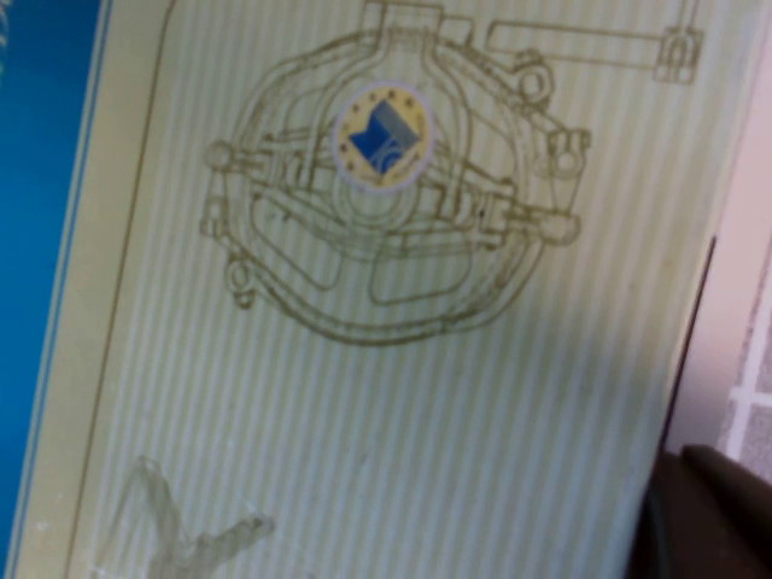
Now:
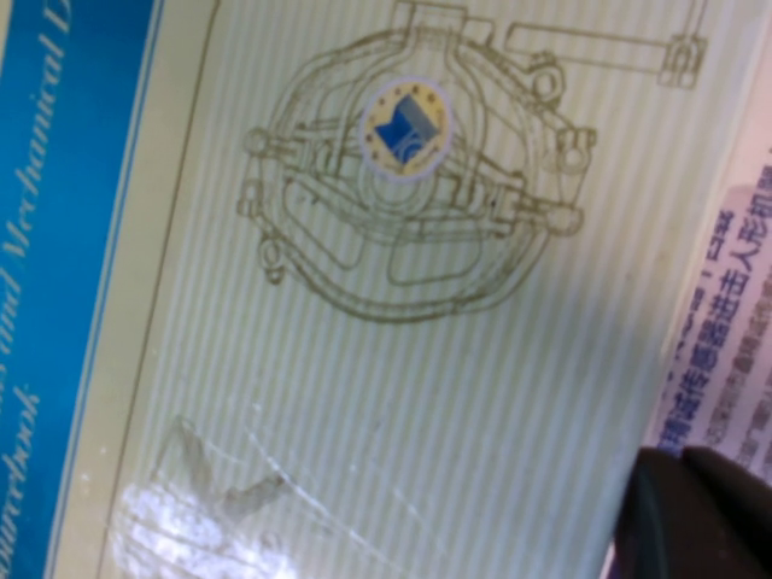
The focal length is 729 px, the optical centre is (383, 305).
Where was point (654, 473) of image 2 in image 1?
on the gripper
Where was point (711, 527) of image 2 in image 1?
on the gripper
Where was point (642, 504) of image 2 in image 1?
on the gripper
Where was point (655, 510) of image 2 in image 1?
on the gripper
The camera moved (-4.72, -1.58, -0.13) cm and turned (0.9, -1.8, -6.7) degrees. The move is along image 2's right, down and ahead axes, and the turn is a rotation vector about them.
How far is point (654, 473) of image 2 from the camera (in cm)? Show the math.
In image 1: it moves with the camera, so can't triangulate
Depth by eye ≈ 10.5 cm
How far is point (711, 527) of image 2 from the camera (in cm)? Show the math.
In image 1: it moves with the camera, so can't triangulate
Depth by eye ≈ 8.9 cm
